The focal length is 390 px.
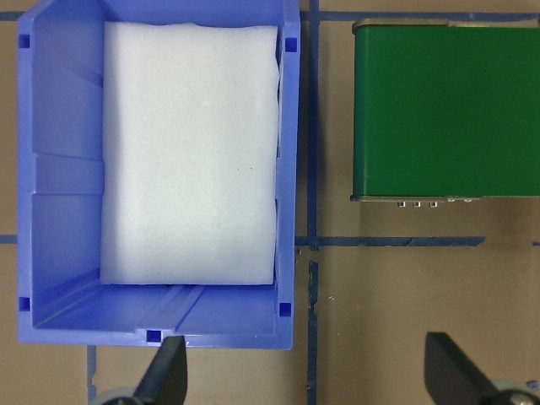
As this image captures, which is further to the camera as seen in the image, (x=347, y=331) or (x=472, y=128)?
(x=347, y=331)

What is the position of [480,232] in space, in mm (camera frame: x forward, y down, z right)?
(410, 31, 218)

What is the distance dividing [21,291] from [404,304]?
1.147ft

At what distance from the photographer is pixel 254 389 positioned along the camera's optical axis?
0.418 metres

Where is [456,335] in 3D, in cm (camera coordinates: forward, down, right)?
(41.4, 14.1, 19.4)

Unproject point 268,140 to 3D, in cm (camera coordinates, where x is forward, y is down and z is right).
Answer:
(37.8, -6.1, -0.4)

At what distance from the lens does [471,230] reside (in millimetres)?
410

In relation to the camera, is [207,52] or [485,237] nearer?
[207,52]

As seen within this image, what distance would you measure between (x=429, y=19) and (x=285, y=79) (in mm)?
228

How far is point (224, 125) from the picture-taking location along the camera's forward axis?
1.240ft

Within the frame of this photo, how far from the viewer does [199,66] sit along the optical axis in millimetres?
377

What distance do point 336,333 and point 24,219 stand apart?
0.308 m

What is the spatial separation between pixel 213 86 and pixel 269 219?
140mm

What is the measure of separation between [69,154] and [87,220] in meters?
0.063

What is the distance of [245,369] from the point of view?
0.417m

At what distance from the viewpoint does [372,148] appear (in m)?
0.339

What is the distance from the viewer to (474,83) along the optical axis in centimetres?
33.6

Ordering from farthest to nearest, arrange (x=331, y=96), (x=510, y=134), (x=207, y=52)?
(x=331, y=96)
(x=207, y=52)
(x=510, y=134)

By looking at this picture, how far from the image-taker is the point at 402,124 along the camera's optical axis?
13.30 inches

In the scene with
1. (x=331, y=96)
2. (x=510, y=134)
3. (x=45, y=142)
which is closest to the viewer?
(x=45, y=142)

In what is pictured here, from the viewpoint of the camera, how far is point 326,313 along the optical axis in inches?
16.32

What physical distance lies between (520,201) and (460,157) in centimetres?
12.6

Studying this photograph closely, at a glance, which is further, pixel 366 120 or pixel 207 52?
pixel 207 52
